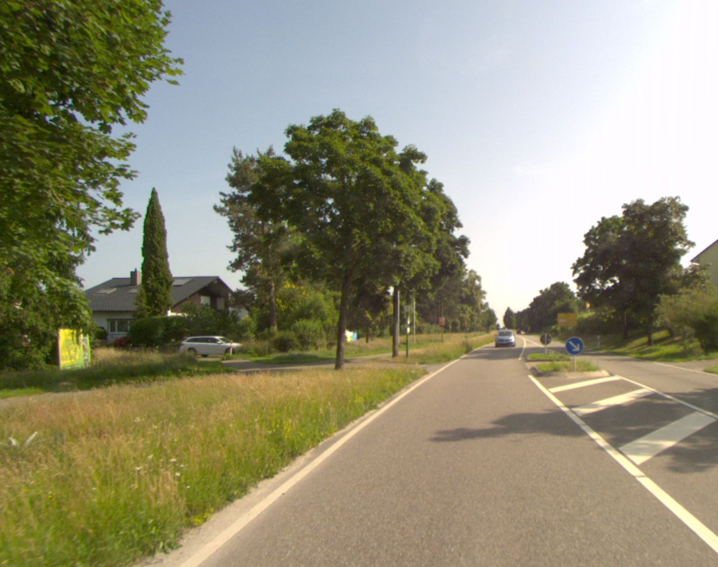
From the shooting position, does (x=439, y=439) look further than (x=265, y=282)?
No

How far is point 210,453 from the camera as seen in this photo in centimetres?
590

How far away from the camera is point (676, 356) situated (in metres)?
21.7

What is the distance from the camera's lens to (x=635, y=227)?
33.3 m

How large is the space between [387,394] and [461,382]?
4.33 meters

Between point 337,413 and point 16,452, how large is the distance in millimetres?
4234

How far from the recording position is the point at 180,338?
44301 millimetres

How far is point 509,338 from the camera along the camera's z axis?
41979mm

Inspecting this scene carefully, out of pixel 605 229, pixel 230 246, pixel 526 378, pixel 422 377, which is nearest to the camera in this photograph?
pixel 526 378

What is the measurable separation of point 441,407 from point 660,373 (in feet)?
33.3

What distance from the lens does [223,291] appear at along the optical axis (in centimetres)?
5992

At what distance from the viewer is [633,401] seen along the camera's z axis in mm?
9327

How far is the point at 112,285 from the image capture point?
189 ft

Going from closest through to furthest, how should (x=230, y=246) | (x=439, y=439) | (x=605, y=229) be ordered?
1. (x=439, y=439)
2. (x=605, y=229)
3. (x=230, y=246)

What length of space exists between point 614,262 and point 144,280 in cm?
3845

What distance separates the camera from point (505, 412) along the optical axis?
9.13 meters

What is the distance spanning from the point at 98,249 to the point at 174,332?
1558 inches

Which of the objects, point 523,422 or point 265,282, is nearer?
point 523,422

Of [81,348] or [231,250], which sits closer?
[81,348]

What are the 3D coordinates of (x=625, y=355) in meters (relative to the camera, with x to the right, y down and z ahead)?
(15.54, 4.05, 25.46)

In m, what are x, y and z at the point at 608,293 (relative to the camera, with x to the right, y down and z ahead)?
(17.44, 0.56, 31.09)

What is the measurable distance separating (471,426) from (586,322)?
52.3 metres

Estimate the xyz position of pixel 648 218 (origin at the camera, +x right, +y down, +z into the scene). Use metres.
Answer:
(17.87, -4.15, 27.44)
